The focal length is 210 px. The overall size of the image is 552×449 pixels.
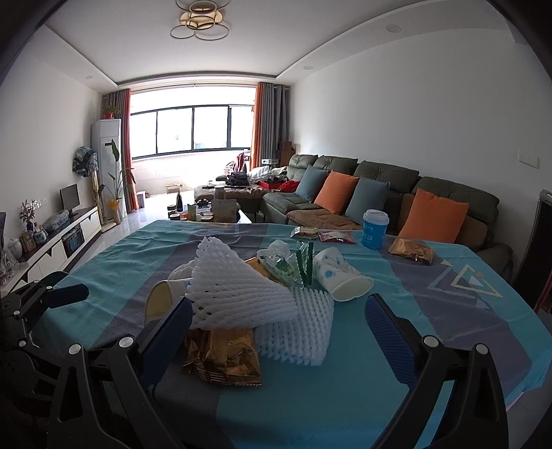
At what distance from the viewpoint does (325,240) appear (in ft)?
1.513

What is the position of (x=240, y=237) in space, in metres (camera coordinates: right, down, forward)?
(-0.081, -0.005, 0.459)

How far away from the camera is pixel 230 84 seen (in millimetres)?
3122

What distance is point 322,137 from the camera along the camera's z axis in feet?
8.887

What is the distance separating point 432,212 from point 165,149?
5.222 meters

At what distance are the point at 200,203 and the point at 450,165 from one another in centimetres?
208.7

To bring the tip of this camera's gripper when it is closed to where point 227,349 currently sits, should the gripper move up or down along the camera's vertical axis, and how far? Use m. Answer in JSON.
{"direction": "down", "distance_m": 0.062}

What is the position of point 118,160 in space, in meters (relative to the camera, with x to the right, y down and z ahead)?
(-2.528, -1.252, 2.462)

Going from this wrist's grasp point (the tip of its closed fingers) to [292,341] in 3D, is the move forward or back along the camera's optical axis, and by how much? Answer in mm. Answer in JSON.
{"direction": "forward", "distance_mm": 59}

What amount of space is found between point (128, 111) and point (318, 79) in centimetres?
321.8

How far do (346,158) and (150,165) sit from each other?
436.5 centimetres

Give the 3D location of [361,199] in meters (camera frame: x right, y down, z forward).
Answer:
(0.664, -0.315, 1.579)

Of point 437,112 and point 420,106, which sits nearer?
point 437,112

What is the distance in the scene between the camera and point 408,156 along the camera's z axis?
4.880 ft

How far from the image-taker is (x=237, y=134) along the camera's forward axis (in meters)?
4.727

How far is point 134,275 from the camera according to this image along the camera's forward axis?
296mm

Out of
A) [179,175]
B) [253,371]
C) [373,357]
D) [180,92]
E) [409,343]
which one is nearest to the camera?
[409,343]

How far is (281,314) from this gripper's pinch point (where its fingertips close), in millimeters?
79

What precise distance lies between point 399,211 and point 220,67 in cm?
328.9

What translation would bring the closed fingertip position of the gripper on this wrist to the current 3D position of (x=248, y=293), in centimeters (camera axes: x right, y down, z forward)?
(-3.0, 1.5, 6.9)

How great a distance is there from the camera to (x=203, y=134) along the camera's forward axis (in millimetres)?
4439

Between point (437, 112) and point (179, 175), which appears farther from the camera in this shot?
point (179, 175)

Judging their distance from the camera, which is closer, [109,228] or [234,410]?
[234,410]

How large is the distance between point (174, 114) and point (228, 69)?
2.117m

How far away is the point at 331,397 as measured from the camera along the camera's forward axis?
14.6 centimetres

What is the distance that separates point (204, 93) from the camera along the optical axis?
3.464 m

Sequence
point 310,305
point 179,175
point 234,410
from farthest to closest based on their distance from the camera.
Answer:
point 179,175 → point 310,305 → point 234,410
